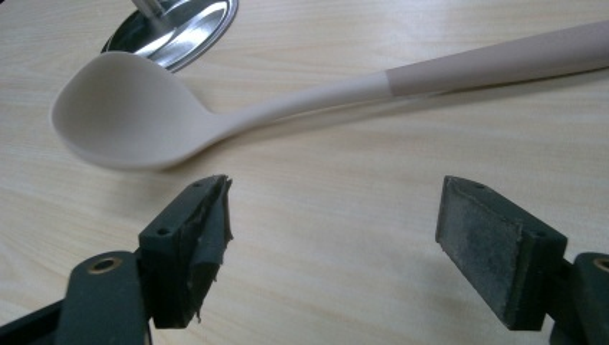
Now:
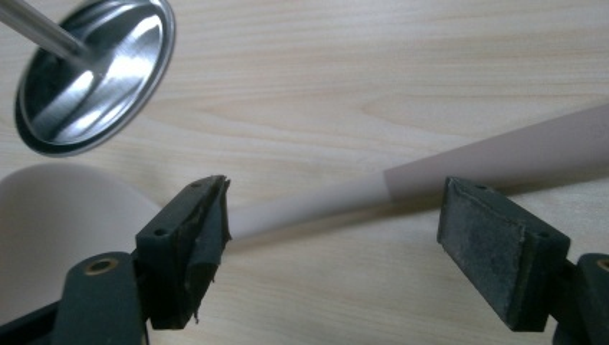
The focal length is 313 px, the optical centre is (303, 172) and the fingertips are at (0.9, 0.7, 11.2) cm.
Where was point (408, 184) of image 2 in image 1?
[406, 79]
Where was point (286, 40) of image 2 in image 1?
[323, 12]
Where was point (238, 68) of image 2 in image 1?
[282, 29]
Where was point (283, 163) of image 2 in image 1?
[307, 86]
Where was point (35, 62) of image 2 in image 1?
[127, 21]
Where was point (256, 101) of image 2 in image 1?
[293, 48]
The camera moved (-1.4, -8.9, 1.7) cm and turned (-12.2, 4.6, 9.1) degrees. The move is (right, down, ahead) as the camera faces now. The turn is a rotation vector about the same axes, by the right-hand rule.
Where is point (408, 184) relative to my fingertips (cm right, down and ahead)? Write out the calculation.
In image 1: (406, 79)
Lens distortion: small
With the camera's turn undone = (406, 79) rotated by (12.2, -4.6, -9.1) degrees = (365, -11)
Parallax in y = -11 − 184 = -195 px
Pixels from centre = -11 − 172 = -183 px
Depth = (focal length × move down − pixels from centre × move ahead) ÷ parallax = (313 × (-8.9) − (-183) × 1.7) ÷ (-195) = (-2785.7 − (-311.1)) ÷ (-195) = -2474.6 ÷ (-195) = 12.7 cm
Right of the camera = (x − centre x) × depth ÷ focal length = (408 − 303) × 12.7 ÷ 313 = 4.3 cm
Down from the camera = (y − centre y) × depth ÷ focal length = (184 − 172) × 12.7 ÷ 313 = 0.5 cm
From the fingertips = (right, down, depth) − fingertips = (4.3, 0.5, 12.7) − (0.9, 0.7, 11.2) = (3.4, -0.2, 1.5) cm
Would the fingertips close on that exact spot? maybe
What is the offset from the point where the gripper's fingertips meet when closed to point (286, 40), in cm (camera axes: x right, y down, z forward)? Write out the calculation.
In image 1: (323, 12)
Lens distortion: small
With the camera's turn undone = (323, 12) rotated by (12.2, -4.6, -9.1) degrees = (264, -83)
Parallax in y = -83 − 40 = -123 px
Pixels from centre = -83 − 172 = -255 px
Depth = (focal length × move down − pixels from centre × move ahead) ÷ parallax = (313 × (-8.9) − (-255) × 1.7) ÷ (-123) = (-2785.7 − (-433.5)) ÷ (-123) = -2352.2 ÷ (-123) = 19.1 cm
Right of the camera = (x − centre x) × depth ÷ focal length = (286 − 303) × 19.1 ÷ 313 = -1.0 cm
Down from the camera = (y − centre y) × depth ÷ focal length = (40 − 172) × 19.1 ÷ 313 = -8.1 cm
From the fingertips = (right, down, depth) − fingertips = (-1.0, -8.1, 19.1) − (0.9, 0.7, 11.2) = (-1.9, -8.8, 7.9) cm
Would the fingertips close on that exact spot? no
